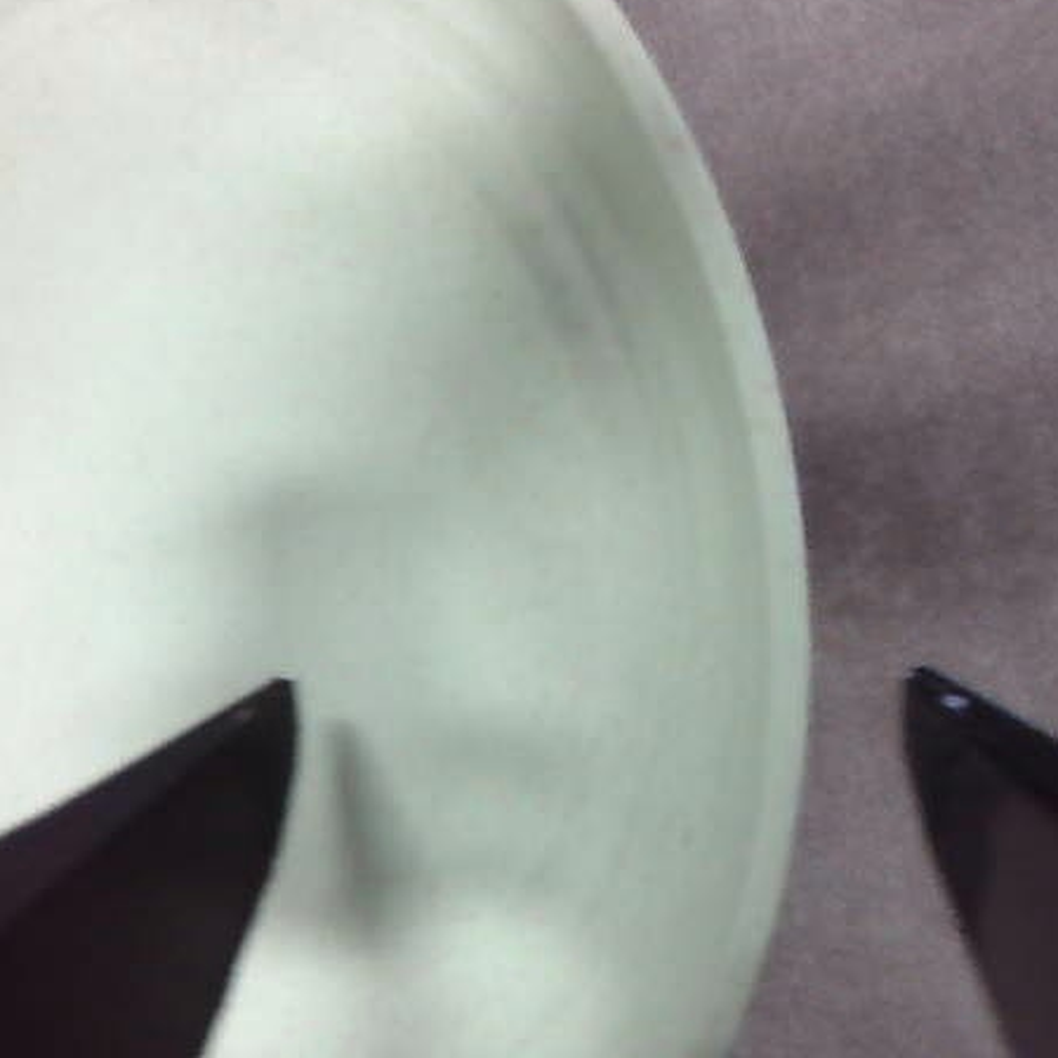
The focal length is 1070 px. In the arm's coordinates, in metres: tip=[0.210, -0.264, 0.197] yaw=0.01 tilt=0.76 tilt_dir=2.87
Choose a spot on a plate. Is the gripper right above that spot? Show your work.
Plate: at (302, 448)
Where the gripper would land: (598, 710)
Offset right in the picture ≈ -0.041 m
Offset up in the picture ≈ 0.031 m
Picture right, in the arm's axes = (cos(yaw), sin(yaw)) = (cos(0.01), sin(0.01)) = (1.000, 0.010)
Picture up, in the arm's axes = (-sin(yaw), cos(yaw)) = (-0.010, 1.000)
Move = offset right · picture right + offset up · picture up = -0.041 · (1.000, 0.010) + 0.031 · (-0.010, 1.000) = (-0.041, 0.031) m
Goal = tip + move = (0.210, -0.264) + (-0.041, 0.031) = (0.169, -0.233) m
Distance to move = √((-0.041)² + 0.031²) = 0.051 m
Lined up (within 0.02 m)? 0.051 ≥ 0.02, so no
